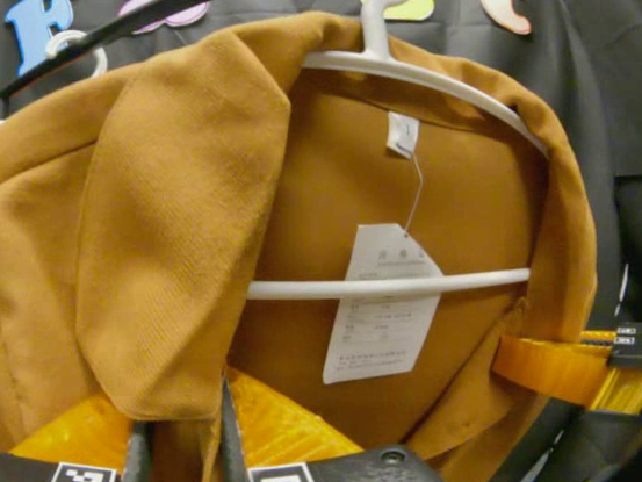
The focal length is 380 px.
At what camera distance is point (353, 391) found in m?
0.147

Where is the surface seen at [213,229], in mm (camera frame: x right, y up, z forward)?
(-26, 3, 87)

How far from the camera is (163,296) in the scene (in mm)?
85

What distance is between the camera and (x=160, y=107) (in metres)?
0.087

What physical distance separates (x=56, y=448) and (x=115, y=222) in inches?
2.80

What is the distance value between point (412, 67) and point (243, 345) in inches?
5.17

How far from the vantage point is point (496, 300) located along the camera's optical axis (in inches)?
6.86

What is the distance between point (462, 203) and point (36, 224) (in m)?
0.158

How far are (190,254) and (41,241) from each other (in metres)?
0.045

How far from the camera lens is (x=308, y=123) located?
0.408 feet

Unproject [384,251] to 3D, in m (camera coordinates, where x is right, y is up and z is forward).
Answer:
(0.024, -0.005, 0.141)

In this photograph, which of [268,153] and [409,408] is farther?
[409,408]

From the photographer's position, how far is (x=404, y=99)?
137 millimetres

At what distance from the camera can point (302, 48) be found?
10.2cm

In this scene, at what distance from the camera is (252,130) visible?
0.300 feet

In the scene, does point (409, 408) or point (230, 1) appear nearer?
point (409, 408)

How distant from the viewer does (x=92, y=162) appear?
3.45 inches

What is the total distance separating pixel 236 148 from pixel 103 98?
4.4 centimetres

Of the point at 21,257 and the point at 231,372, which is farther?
the point at 231,372

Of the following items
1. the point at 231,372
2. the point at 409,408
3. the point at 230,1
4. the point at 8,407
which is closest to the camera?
the point at 8,407

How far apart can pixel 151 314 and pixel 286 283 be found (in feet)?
0.165

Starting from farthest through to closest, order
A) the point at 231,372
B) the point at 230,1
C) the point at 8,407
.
the point at 230,1 → the point at 231,372 → the point at 8,407

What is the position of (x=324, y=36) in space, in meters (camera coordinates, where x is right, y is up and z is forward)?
(0.006, 0.076, 0.109)
